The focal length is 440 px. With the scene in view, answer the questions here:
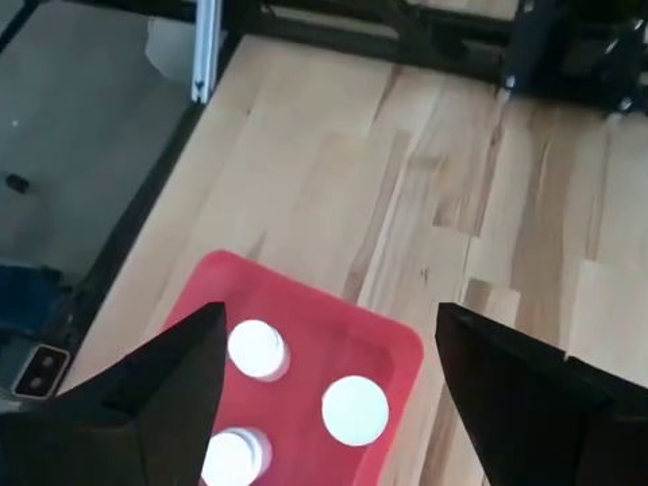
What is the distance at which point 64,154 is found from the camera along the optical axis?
1.55m

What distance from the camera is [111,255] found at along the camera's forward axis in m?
0.42

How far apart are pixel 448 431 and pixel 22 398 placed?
347 mm

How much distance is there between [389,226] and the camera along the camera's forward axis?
42.5 centimetres

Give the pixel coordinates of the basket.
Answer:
(303, 304)

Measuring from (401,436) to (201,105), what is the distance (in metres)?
0.40

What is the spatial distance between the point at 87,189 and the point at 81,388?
164.3 cm

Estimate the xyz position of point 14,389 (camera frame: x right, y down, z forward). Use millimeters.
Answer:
(-247, 117, 331)

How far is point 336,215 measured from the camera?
1.416 ft

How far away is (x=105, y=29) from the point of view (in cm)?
178.6

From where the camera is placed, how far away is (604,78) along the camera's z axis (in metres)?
0.44

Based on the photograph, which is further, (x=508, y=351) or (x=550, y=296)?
(x=550, y=296)

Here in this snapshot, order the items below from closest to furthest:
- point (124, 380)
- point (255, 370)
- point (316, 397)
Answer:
point (124, 380)
point (255, 370)
point (316, 397)

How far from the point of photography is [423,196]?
1.430 feet

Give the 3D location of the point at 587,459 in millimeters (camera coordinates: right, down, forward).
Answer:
(36, 30, 62)

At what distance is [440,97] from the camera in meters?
0.48

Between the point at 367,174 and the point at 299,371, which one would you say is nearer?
the point at 299,371

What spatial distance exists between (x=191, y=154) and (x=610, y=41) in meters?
0.42
